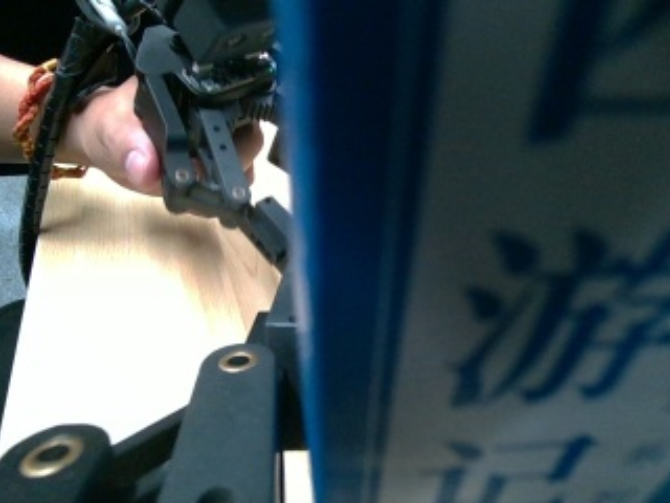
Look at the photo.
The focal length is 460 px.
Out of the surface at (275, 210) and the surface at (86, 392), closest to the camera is the surface at (275, 210).
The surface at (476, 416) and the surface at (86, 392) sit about 21.5 centimetres from each other.
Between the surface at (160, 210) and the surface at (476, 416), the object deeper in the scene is the surface at (160, 210).
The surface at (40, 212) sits 30.0 centimetres from the camera.
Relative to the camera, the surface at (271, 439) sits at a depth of 6.3 centimetres.
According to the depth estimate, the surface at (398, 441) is 5.8 centimetres from the camera.
